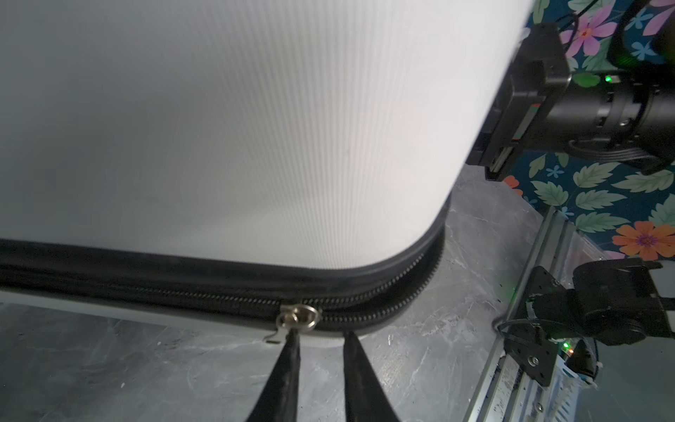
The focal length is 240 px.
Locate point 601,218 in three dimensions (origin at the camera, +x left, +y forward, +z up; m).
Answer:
(-0.628, 0.536, -0.012)

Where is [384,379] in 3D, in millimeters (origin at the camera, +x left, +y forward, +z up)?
(-75, 299, -198)

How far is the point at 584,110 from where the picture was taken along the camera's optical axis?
0.16 metres

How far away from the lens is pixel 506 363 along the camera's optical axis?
35.8 centimetres

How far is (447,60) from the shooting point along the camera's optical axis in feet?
0.15

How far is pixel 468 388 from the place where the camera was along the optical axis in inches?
12.80

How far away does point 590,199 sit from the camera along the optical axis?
53.4cm

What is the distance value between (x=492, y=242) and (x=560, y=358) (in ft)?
0.64

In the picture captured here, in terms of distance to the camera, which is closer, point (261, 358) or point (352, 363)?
point (352, 363)

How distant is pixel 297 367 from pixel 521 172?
735 mm

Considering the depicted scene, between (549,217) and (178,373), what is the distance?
2.555 ft

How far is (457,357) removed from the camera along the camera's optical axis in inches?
13.41

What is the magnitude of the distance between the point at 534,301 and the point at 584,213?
1.078 feet

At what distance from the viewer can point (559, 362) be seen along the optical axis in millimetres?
375

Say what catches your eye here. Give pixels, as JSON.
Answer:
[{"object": "zipper", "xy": [183, 297]}]

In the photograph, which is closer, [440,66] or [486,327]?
[440,66]

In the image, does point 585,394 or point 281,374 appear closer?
point 281,374

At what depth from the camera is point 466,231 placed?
0.47 m
